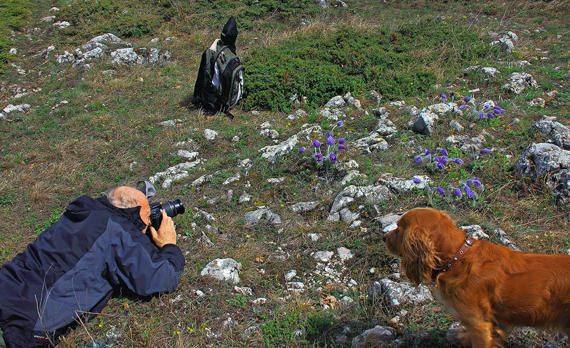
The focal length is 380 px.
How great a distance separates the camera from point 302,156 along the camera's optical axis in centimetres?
518

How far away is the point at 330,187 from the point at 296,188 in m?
0.43

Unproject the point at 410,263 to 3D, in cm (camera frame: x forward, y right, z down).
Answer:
(251, 82, 59)

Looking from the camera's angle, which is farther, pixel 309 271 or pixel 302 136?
pixel 302 136

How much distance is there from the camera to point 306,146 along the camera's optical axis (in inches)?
212

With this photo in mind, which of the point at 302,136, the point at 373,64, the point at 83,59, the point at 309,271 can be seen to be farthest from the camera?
the point at 83,59

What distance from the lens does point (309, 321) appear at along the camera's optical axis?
9.86 feet

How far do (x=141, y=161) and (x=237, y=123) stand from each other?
5.88 ft

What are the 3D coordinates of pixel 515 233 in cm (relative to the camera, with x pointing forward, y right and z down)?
(355, 215, 56)

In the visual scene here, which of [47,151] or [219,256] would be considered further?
[47,151]

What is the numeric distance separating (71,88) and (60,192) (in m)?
4.08

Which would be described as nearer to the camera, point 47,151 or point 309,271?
point 309,271

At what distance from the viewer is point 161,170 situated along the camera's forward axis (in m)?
5.63

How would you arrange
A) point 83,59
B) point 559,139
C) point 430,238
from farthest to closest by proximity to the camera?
point 83,59 > point 559,139 > point 430,238

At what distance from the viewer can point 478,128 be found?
526 centimetres

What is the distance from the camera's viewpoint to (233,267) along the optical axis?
3.61 m

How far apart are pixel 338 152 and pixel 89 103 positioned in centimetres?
541

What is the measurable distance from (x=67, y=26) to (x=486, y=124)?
11.2 m

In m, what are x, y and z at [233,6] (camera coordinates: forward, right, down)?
(11.59, -1.55, -5.09)

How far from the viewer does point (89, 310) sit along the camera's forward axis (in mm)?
3072

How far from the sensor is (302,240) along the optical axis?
394 cm

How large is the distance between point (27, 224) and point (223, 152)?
273cm

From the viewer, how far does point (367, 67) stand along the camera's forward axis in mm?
7340
